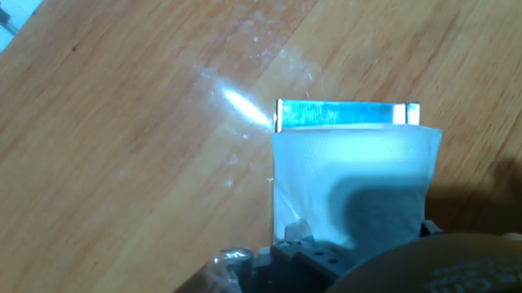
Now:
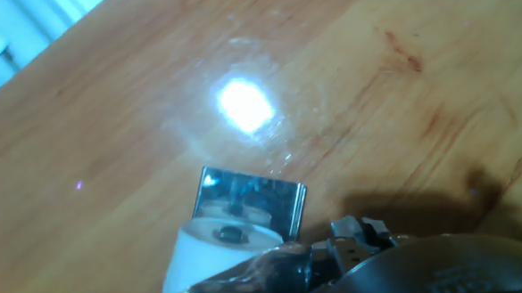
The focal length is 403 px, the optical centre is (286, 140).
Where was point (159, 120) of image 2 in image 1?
[207, 60]
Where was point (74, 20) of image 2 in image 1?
out of view
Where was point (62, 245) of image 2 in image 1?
[117, 243]
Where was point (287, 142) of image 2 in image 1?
[376, 53]
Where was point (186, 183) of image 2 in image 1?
[257, 132]
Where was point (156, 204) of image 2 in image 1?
[226, 167]
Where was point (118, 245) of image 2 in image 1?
[188, 229]
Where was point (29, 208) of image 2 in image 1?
[65, 205]
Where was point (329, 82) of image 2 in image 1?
out of view
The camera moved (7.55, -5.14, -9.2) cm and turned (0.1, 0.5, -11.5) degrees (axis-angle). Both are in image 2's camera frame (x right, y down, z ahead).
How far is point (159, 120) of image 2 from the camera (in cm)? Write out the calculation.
Match in image 1: (207, 60)
Lens distortion: small
Without the rotation = (207, 60) rotated by (-0.1, -0.5, 11.5) degrees = (221, 46)
Disparity in y = 46 − 120 = -74 px
Pixels from centre = 46 − 140 = -94 px
Depth = (focal length × move down − pixels from centre × move ahead) / disparity = (403 × (-5.14) − (-94) × (-9.2)) / (-74) = (-2071.42 − 864.8) / (-74) = -2936.22 / (-74) = 39.7 cm
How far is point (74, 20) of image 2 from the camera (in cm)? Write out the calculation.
Match in image 1: out of view, so can't triangulate
Estimated depth ≈ 39.6 cm
